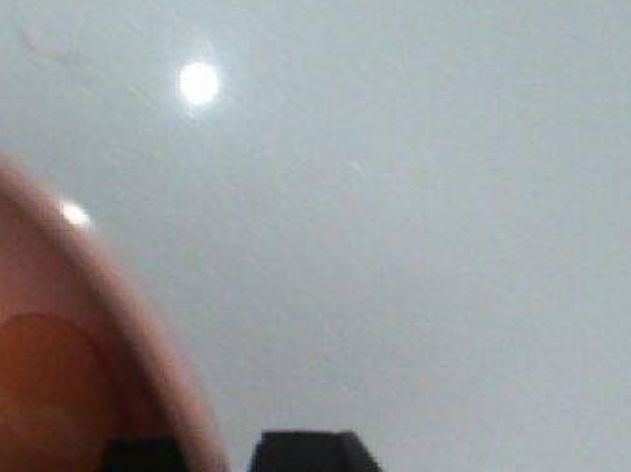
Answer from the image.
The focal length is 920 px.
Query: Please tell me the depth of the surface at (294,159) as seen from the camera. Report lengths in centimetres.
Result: 32.4
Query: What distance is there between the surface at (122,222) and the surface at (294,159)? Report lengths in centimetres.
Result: 6.4
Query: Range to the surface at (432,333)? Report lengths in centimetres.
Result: 30.2
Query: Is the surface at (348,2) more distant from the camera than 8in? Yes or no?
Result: yes
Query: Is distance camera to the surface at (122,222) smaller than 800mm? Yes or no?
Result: yes
